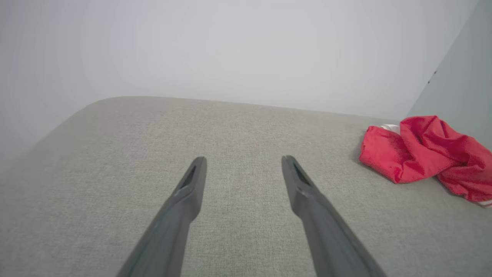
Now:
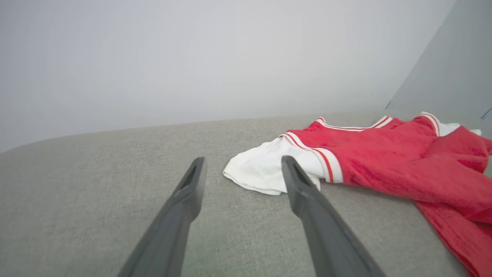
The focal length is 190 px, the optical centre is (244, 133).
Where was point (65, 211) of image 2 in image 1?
[154, 120]
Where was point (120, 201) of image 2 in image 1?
[184, 120]
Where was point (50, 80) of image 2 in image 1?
[142, 61]
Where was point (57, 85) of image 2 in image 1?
[145, 65]
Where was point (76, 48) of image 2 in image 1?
[164, 42]
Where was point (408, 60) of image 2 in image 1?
[409, 76]
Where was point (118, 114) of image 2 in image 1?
[177, 92]
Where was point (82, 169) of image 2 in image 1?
[161, 107]
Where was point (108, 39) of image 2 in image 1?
[184, 39]
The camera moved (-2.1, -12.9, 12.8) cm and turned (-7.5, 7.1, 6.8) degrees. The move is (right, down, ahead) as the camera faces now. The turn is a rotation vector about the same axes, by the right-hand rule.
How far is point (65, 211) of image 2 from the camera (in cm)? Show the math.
Same point in image 1: (154, 120)
Lens distortion: too large to triangulate
Estimated depth ≈ 19.6 cm
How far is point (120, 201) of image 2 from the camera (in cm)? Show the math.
Same point in image 1: (184, 120)
Lens distortion: small
Corrected for the turn = (184, 120) rotated by (7.5, -7.1, -6.8) degrees = (153, 103)
Disparity in y = 103 - 201 = -98 px
Pixels from centre = 103 - 133 = -30 px
Depth = (focal length · move down - pixels from centre · move ahead) / disparity = (190 · (-12.9) - (-30) · 12.8) / (-98) = (-2451 - (-384)) / (-98) = -2067 / (-98) = 21.1 cm
